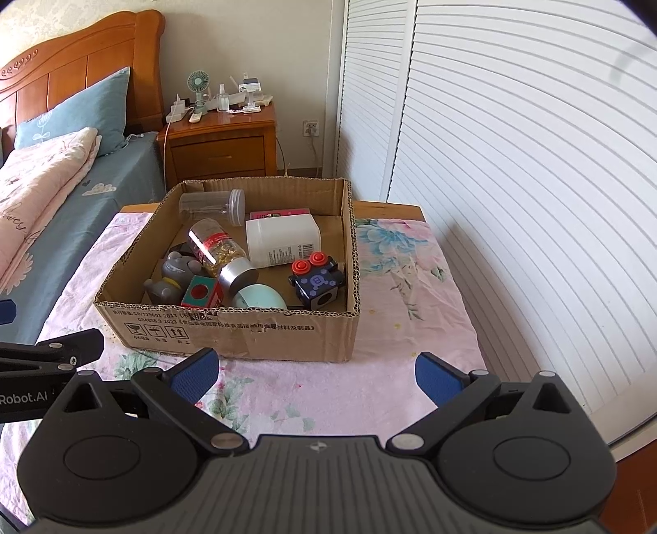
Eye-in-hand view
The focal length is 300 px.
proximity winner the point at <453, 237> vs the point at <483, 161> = the point at <483, 161>
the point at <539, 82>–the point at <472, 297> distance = 38.9 cm
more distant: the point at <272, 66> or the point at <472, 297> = the point at <272, 66>
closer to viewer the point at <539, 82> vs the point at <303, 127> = the point at <539, 82>
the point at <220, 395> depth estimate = 26.5 cm
